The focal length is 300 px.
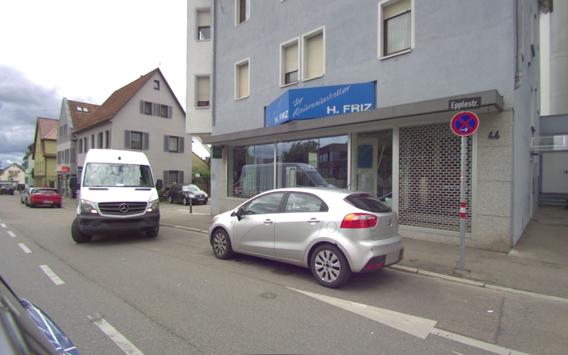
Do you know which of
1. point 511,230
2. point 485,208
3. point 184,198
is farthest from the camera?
point 184,198

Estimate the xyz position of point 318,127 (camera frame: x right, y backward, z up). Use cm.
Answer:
(111, -842, 135)

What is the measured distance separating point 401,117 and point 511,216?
3.03m

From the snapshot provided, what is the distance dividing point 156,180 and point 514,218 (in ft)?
29.9

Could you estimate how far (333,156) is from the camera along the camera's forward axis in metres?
13.9

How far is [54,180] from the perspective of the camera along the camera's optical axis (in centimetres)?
4531

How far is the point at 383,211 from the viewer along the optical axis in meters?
4.37

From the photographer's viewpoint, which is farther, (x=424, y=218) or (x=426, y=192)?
(x=426, y=192)

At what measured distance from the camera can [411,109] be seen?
663 cm

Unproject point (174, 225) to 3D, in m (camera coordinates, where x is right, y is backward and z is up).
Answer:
(-3.96, -11.12, -1.81)

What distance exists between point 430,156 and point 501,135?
145 centimetres

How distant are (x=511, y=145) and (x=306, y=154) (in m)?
10.7

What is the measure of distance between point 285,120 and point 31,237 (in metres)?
8.02

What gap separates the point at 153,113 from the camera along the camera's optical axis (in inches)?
1029

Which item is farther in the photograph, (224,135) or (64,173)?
(64,173)

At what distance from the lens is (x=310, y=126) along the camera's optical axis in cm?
857

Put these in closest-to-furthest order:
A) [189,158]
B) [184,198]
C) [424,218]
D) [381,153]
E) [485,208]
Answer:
[424,218], [485,208], [381,153], [184,198], [189,158]

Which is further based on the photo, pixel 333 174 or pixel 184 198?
pixel 184 198

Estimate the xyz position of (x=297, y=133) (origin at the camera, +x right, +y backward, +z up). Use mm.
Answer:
(556, -9390, 1324)

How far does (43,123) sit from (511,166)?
6043 cm

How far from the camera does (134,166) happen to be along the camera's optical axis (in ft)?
29.6

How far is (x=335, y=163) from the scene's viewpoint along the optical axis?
1375 cm

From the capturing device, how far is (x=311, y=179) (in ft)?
36.6
